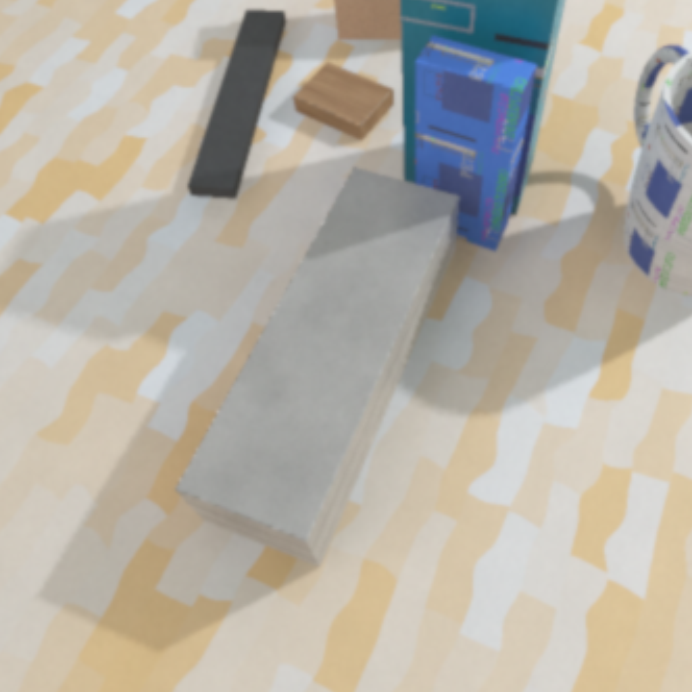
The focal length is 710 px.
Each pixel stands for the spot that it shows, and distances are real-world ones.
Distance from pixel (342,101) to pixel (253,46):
9.7cm
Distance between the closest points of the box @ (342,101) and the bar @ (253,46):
2.5cm
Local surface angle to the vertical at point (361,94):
90 degrees
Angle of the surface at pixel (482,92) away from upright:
1 degree
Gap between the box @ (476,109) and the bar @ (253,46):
12.1cm
